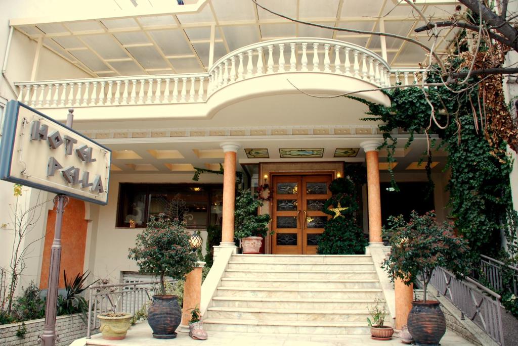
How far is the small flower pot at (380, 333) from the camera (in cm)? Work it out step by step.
Edge pixels: (370, 332), (394, 331)
Real span ~ 36.3 cm
Span in pixels = sqrt((394 - 370)**2 + (332 - 331)**2) = 24 px
Focal length ~ 390 px
Distance = focal length * real span / span in pixels = 390 * 36.3 / 24 = 589.9 cm
